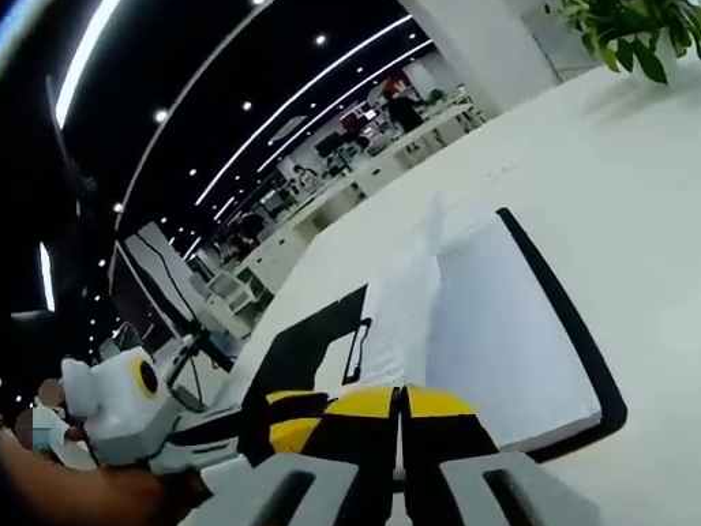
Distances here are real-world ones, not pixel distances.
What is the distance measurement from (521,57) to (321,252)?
8.611 feet

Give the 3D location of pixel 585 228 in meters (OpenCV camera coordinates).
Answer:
(0.222, -0.034, 0.206)

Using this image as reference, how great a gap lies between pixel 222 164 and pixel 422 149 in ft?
12.437

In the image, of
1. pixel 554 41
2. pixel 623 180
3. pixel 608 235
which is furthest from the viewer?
pixel 554 41

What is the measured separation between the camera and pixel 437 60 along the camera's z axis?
524.8cm

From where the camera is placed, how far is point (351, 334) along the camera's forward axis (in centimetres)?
37.1

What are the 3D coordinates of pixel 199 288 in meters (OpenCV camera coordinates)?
(-2.123, 0.343, 3.635)

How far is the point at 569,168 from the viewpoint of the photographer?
30.0 cm

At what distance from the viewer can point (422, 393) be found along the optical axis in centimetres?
10.0

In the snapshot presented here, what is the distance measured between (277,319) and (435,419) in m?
0.620

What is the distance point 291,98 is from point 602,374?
5.497 metres

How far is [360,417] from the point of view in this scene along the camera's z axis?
0.274 feet

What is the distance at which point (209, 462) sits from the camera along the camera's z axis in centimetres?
12.3

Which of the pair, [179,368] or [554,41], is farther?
[554,41]

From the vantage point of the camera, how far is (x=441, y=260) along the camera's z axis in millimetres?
340

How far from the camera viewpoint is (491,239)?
0.298 meters

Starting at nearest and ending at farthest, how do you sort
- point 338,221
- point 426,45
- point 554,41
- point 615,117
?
point 615,117 < point 338,221 < point 554,41 < point 426,45

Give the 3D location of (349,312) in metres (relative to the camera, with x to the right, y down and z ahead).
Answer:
(-0.002, 0.074, 0.424)

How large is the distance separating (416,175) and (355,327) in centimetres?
66.7

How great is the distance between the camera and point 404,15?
3577 millimetres

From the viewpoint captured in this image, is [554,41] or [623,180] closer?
[623,180]

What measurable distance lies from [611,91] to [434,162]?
1.986 feet

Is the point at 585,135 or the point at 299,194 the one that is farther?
the point at 299,194
